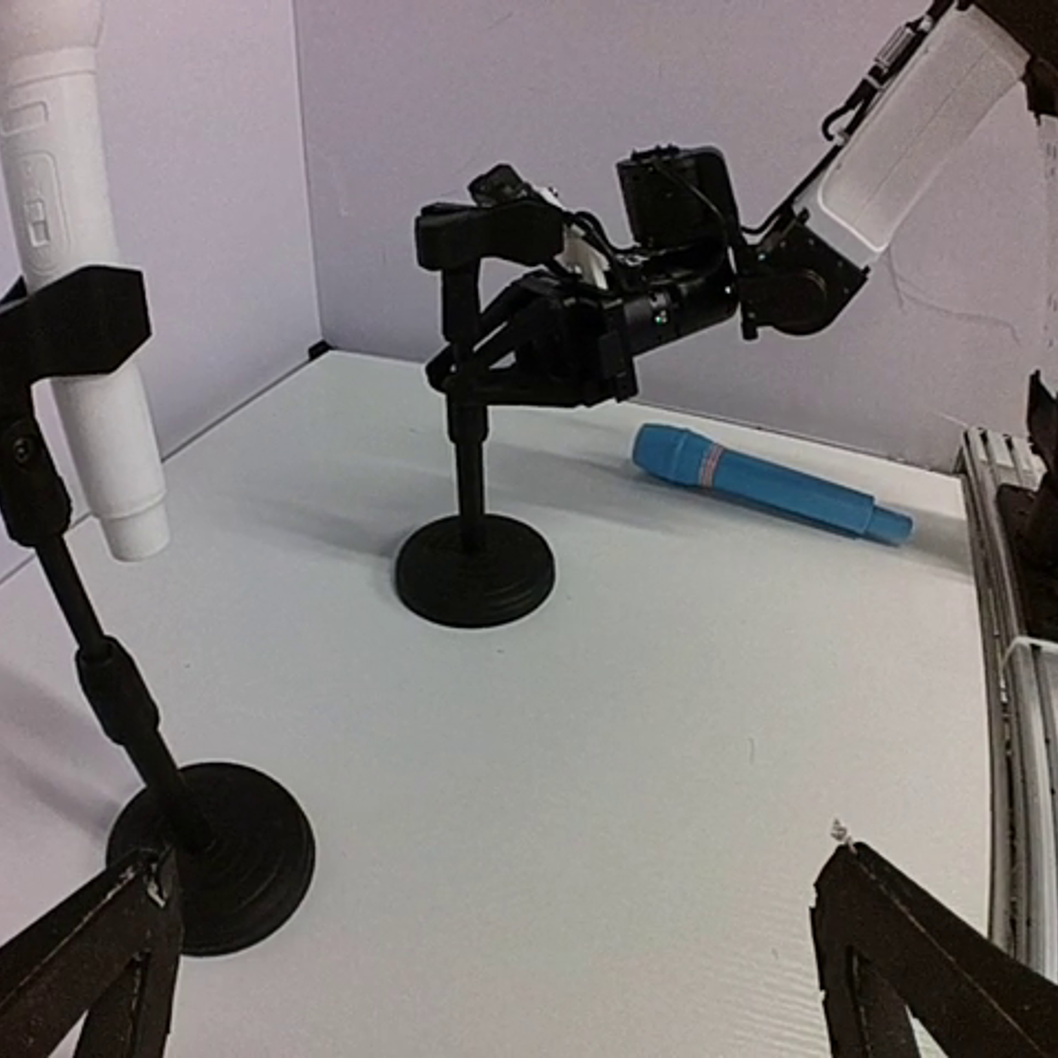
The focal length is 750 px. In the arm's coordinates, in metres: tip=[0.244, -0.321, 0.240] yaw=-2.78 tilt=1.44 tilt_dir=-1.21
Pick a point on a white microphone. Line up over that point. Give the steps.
White microphone: at (62, 221)
Going straight down, the gripper lands: below the picture
Offset right in the picture ~ -0.131 m
Offset up in the picture ~ 0.159 m
Picture right, in the arm's axes = (cos(yaw), sin(yaw)) = (cos(-2.78), sin(-2.78)) = (-0.935, -0.354)
Picture up, in the arm's axes = (-sin(yaw), cos(yaw)) = (0.354, -0.935)
Move = offset right * picture right + offset up * picture up = -0.131 * (-0.935, -0.354) + 0.159 * (0.354, -0.935) = (0.179, -0.102) m
New position = tip + move = (0.244, -0.321) + (0.179, -0.102) = (0.423, -0.423) m
Distance to move = sqrt(0.179**2 + (-0.102)**2) = 0.206 m
Already lined up (within 0.02 m)? 0.206 >= 0.02, so no
